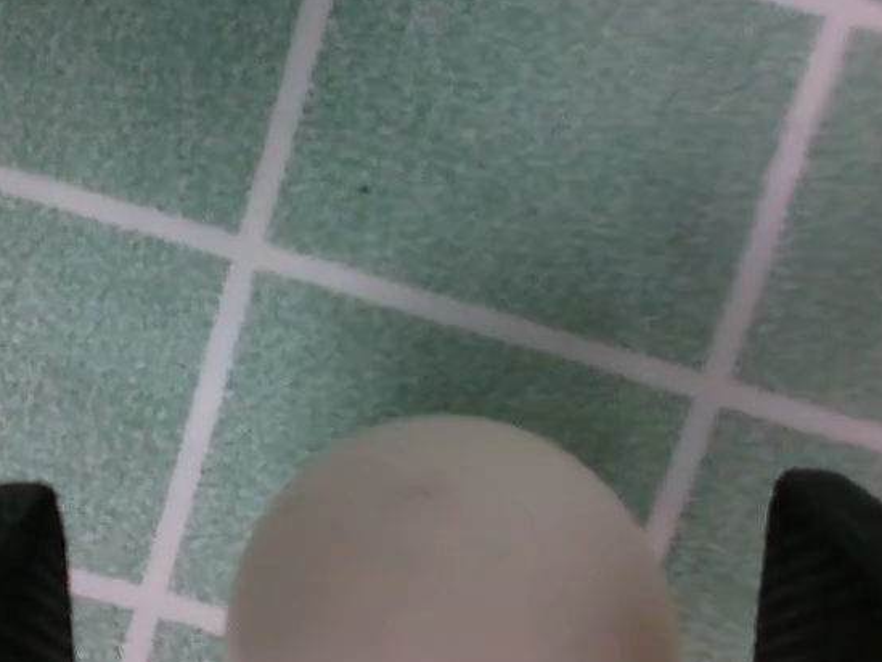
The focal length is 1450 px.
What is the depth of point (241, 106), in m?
0.140
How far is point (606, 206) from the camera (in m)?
0.141
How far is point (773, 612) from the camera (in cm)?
11.4
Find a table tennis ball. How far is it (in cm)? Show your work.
Position in the image: (449, 627)
Edges: (233, 588), (667, 588)
Apparent size = 667 − 233 = 434 px
True size ≈ 3.7 cm
Depth = focal length × true size / apparent size = 1450 × 3.7 / 434 = 12.4 cm
